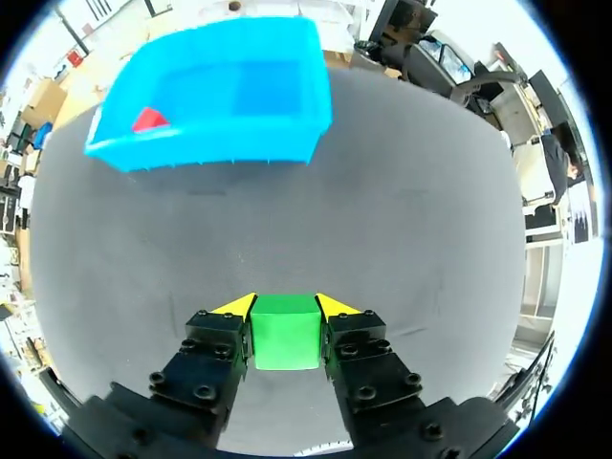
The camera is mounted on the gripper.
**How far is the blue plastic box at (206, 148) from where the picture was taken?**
0.146m.

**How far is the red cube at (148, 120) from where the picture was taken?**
0.148m.

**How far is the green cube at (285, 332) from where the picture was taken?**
0.088m.

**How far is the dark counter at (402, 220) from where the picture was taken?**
0.186m.

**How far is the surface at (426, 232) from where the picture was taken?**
0.187m.

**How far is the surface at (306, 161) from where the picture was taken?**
0.183m.

